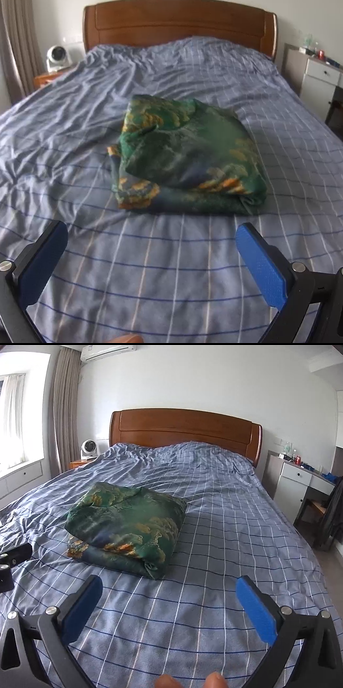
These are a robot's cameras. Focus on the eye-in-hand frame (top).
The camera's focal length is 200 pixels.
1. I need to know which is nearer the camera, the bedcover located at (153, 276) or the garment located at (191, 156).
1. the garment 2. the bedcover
2
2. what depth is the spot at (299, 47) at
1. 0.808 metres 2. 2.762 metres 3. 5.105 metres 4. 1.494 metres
4
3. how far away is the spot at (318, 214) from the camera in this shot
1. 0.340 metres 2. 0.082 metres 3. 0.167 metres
1
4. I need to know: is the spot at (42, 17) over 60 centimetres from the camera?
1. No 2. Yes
2
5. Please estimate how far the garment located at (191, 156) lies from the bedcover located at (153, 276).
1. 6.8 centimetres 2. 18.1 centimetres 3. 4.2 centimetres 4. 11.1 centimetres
2
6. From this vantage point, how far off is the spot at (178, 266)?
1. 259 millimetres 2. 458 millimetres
1
